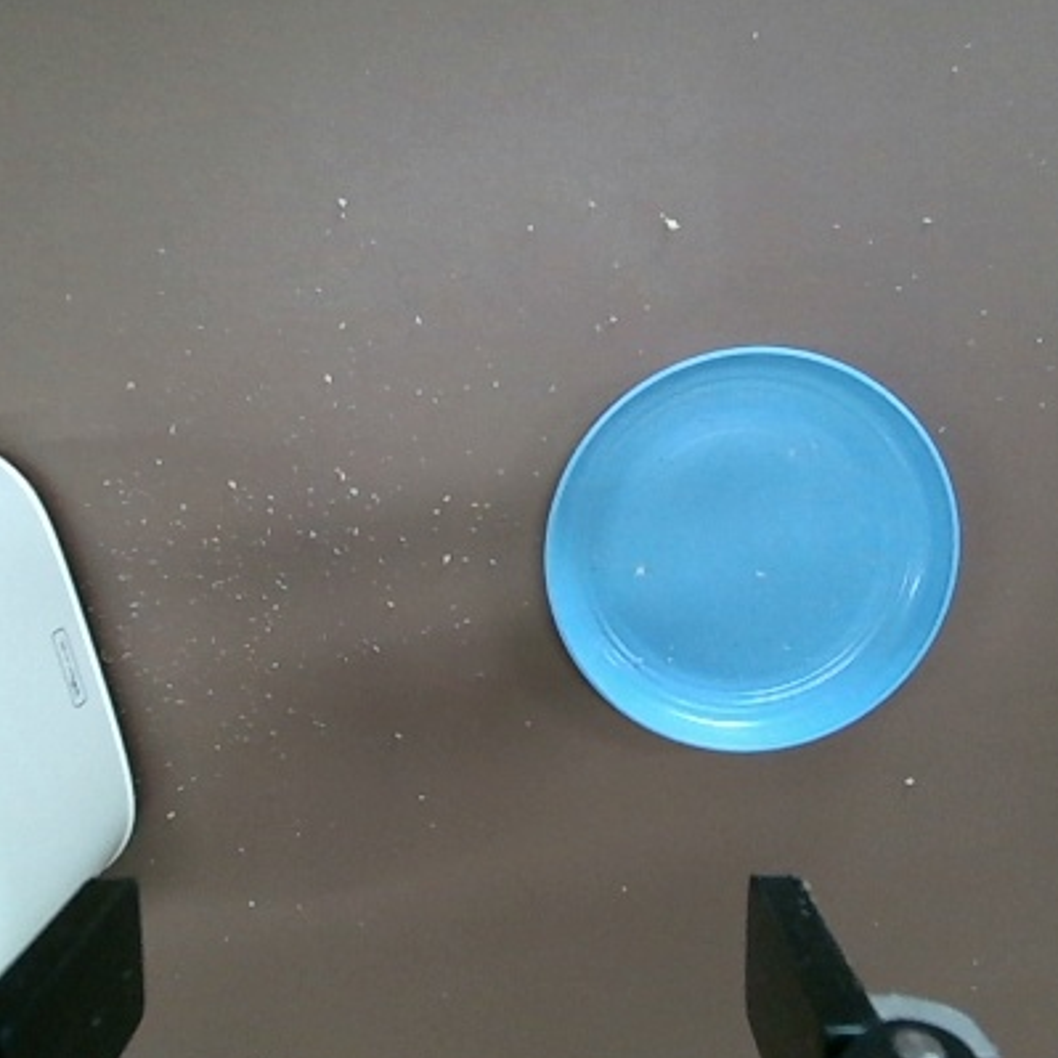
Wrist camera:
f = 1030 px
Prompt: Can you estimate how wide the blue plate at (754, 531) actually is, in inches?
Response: 7.8 in

